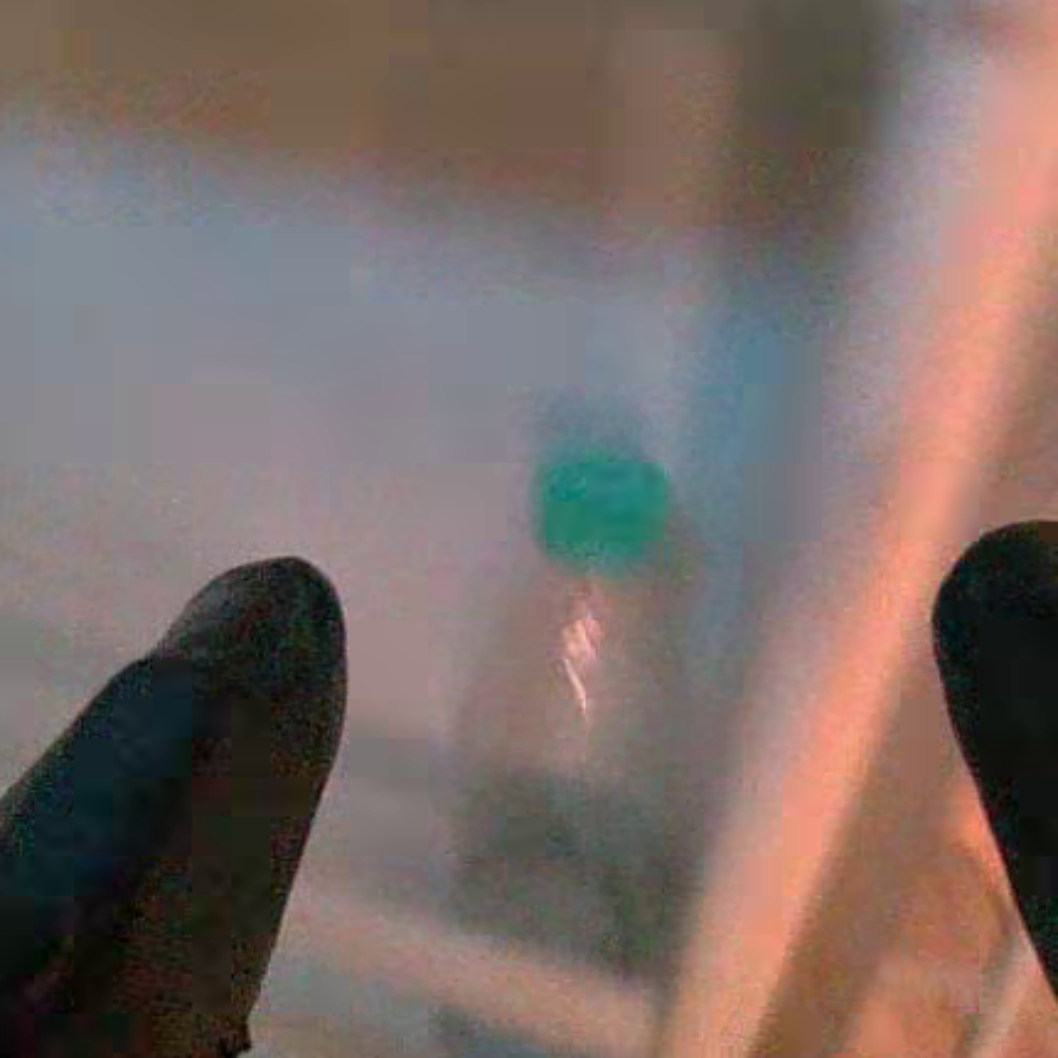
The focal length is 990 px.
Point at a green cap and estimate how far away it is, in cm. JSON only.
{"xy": [604, 505], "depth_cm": 21.9}
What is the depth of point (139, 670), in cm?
7.5
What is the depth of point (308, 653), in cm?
9.1
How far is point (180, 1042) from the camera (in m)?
0.07
